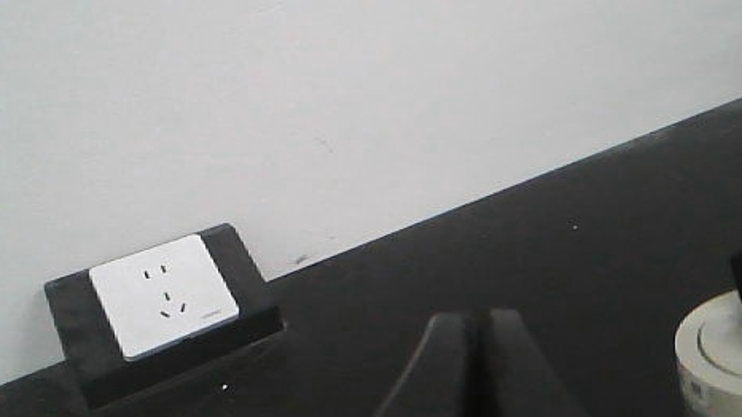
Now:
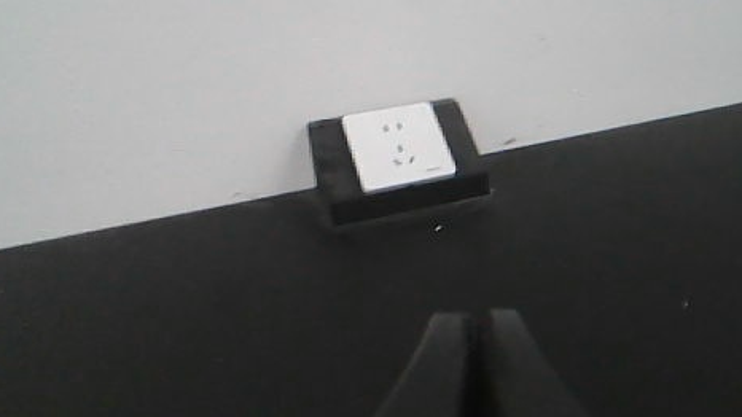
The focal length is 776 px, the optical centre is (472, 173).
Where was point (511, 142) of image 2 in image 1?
[302, 260]
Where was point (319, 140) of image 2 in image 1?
[61, 305]
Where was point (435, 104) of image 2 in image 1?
[206, 234]
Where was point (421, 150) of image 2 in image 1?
[193, 293]
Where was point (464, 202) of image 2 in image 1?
[252, 347]
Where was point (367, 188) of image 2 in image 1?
[129, 354]
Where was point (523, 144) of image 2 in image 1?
[315, 259]
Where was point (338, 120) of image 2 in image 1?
[84, 274]
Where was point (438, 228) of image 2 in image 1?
[224, 387]
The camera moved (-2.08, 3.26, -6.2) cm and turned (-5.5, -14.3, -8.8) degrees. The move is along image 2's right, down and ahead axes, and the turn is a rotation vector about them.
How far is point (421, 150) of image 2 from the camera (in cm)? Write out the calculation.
In image 1: (193, 293)
Lens distortion: small
Corrected for the turn = (193, 293) rotated by (5.5, 14.3, 8.8) degrees = (390, 186)
Parallax in y = 186 - 150 = 36 px
Pixels from centre = 186 - 173 = 13 px
Depth = (focal length · move down - pixels from centre · move ahead) / parallax = (776 · 3.26 - 13 · (-6.2)) / 36 = (2529.76 - (-80.6)) / 36 = 2610.36 / 36 = 72.5 cm
